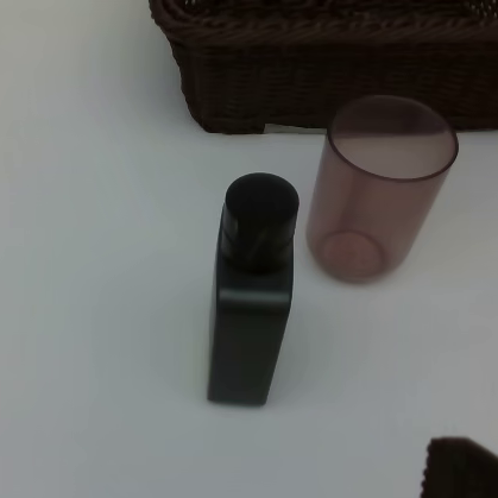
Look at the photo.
* **the dark pump bottle distance from fingertips (centimetres):** 19.4
* **fingertip distance (the mauve cup) (centimetres):** 27.4
